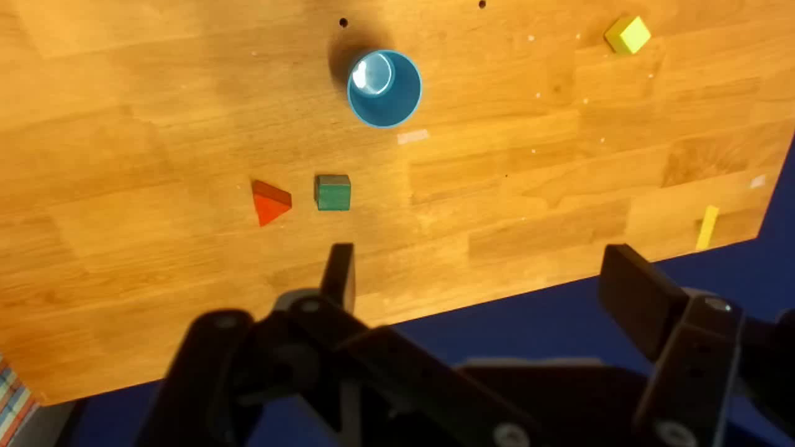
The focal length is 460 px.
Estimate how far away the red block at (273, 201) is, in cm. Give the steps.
Actual size ≈ 4.2 cm
Edges: (255, 204), (290, 199)
Size in pixels = sqrt((290 - 255)^2 + (204 - 199)^2) = 35 px
Distance = focal length * actual size / size in pixels = 460 * 4.2 / 35 = 55.2 cm
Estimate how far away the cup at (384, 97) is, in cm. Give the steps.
Actual size ≈ 8.8 cm
Edges: (384, 49), (384, 128)
Size in pixels = 128 - 49 = 79 px
Distance = focal length * actual size / size in pixels = 460 * 8.8 / 79 = 51.2 cm
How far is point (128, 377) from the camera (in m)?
0.647
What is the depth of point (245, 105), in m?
0.508
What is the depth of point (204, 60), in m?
0.479
